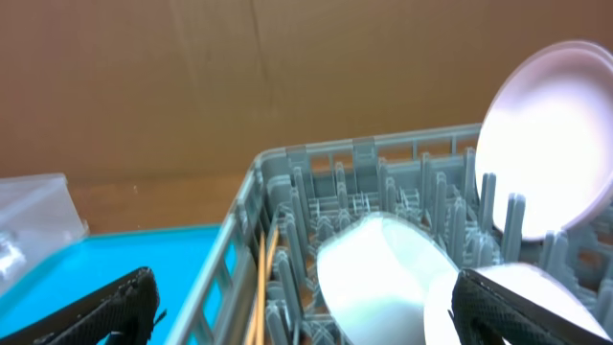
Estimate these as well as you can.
the teal tray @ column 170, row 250 lateral offset from the jaws (cm)	18.8 to the left
sideways alignment to the dish rack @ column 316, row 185 (cm)	1.6 to the right
the teal tray depth along approach from fingertips (cm)	27.6
the white bowl @ column 546, row 138 lateral side relative to the gripper	right
the white bowl @ column 546, row 138 distance along gripper axis (cm)	22.4
